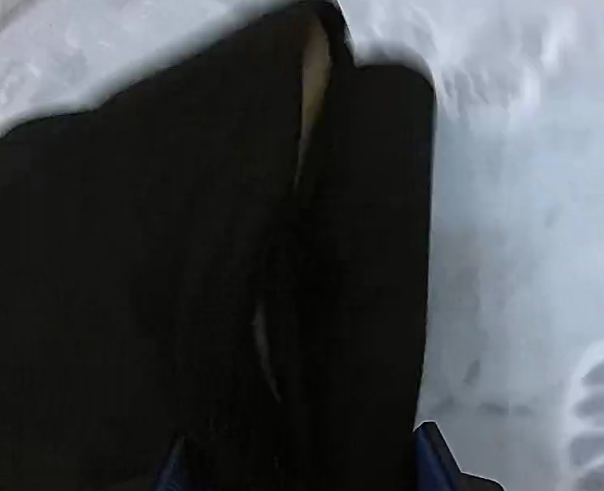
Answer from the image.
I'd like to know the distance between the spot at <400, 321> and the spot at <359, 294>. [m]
0.013 m
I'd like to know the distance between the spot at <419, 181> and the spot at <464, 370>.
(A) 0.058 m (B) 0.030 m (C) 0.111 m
(A)
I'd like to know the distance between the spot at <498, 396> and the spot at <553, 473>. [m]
0.027 m
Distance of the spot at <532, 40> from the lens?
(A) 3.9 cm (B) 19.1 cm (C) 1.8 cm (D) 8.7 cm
(B)
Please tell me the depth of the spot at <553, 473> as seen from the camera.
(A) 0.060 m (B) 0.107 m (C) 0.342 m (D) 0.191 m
(B)
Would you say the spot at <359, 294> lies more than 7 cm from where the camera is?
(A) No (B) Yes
(B)
